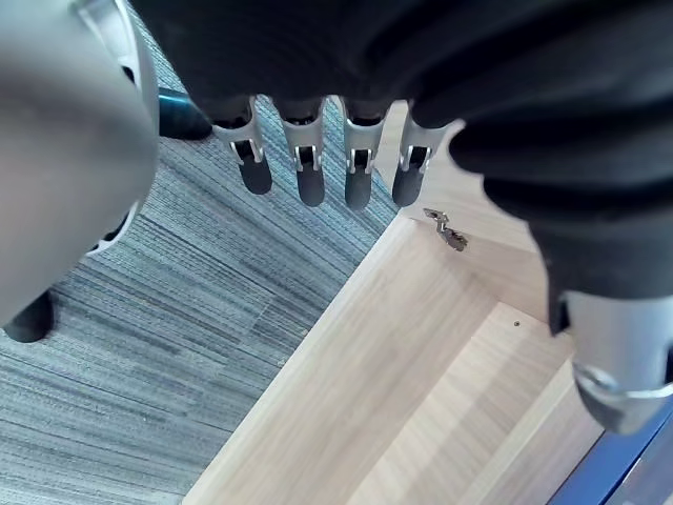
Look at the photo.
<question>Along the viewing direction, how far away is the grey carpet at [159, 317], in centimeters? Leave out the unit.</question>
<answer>58.9</answer>
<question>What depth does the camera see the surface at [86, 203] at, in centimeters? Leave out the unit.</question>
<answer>13.2</answer>
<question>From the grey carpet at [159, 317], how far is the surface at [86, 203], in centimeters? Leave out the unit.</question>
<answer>53.1</answer>
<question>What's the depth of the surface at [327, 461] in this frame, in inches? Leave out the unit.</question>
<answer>29.2</answer>
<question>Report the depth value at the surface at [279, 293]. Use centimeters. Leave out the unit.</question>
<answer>66.3</answer>
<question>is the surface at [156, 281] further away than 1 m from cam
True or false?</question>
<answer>false</answer>
